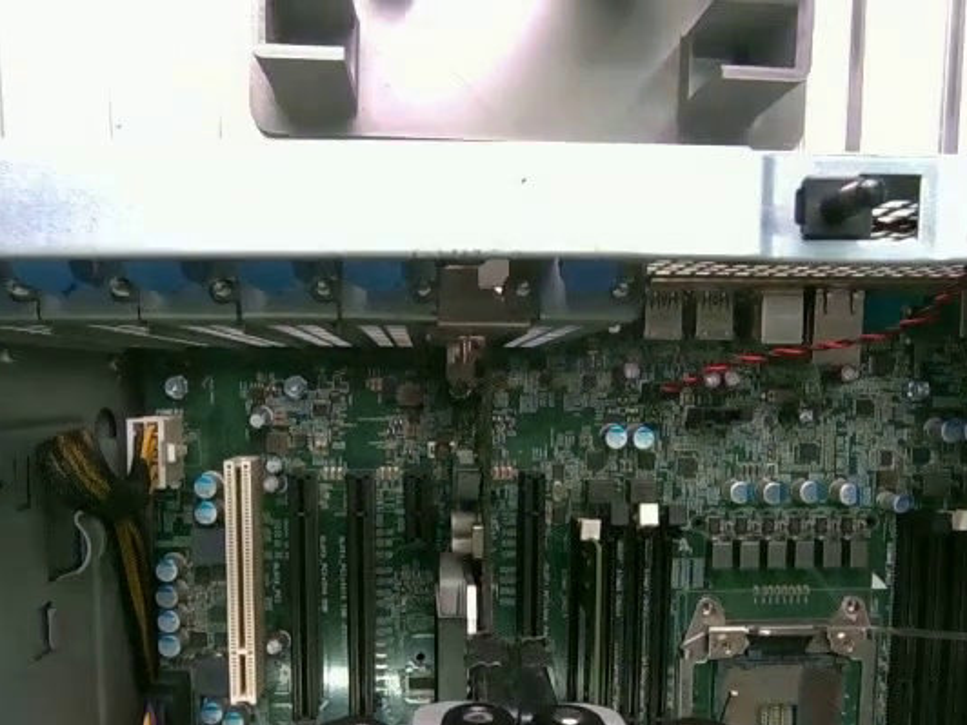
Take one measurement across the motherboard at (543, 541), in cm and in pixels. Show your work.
Real size ~ 27.5 cm
Opposite edges: (155, 537), (896, 545)
Size in pixels = sqrt((896 - 155)**2 + (545 - 537)**2) = 741 px
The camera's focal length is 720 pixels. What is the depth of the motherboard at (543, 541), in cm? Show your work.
Depth = focal length * real size / size in pixels = 720 * 27.5 / 741 = 26.7 cm
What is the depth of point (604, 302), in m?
0.149
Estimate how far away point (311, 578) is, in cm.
25.7
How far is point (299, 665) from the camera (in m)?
0.258
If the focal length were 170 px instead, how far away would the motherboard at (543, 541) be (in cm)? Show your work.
Depth = focal length * real size / size in pixels = 170 * 27.5 / 741 = 6.3 cm
